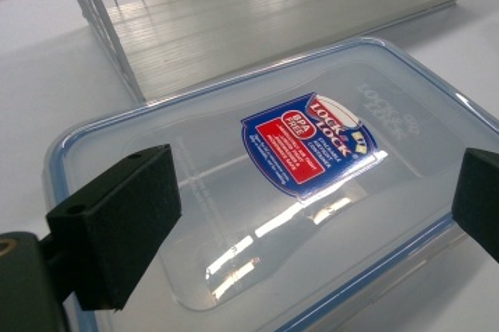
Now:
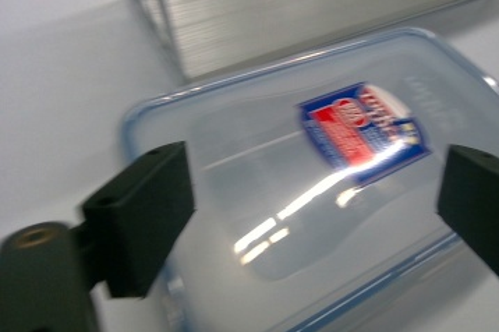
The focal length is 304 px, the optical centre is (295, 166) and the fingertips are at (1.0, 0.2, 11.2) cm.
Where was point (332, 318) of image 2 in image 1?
out of view
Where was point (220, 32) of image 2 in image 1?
[183, 53]
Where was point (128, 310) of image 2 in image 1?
out of view
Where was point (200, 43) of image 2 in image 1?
[161, 65]
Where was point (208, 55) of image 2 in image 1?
[169, 76]
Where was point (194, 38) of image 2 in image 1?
[155, 60]
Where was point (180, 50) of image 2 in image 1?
[140, 74]
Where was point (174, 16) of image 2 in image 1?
[137, 40]
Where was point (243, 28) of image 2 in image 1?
[207, 48]
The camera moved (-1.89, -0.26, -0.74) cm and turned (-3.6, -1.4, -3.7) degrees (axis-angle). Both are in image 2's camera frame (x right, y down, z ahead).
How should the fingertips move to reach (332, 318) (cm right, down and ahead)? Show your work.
In image 1: out of view, so can't triangulate
Depth by eye ≈ 15.7 cm
Right of the camera = (x − centre x) × depth / focal length = (332 − 295) × 15.7 / 304 = 1.9 cm
Down from the camera = (y − centre y) × depth / focal length = (318 − 166) × 15.7 / 304 = 7.9 cm
From the fingertips = (right, down, depth) − fingertips = (1.9, 7.9, 15.7) − (1.0, 0.2, 11.2) = (0.9, 7.7, 4.5) cm
Between the fingers? no
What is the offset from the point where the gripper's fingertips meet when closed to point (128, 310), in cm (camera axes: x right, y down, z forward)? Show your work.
In image 1: out of view, so can't triangulate
Depth by eye ≈ 15.2 cm
Right of the camera = (x − centre x) × depth / focal length = (128 − 295) × 15.2 / 304 = -8.3 cm
Down from the camera = (y − centre y) × depth / focal length = (310 − 166) × 15.2 / 304 = 7.2 cm
From the fingertips = (right, down, depth) − fingertips = (-8.3, 7.2, 15.2) − (1.0, 0.2, 11.2) = (-9.3, 7.0, 4.0) cm
Between the fingers? no
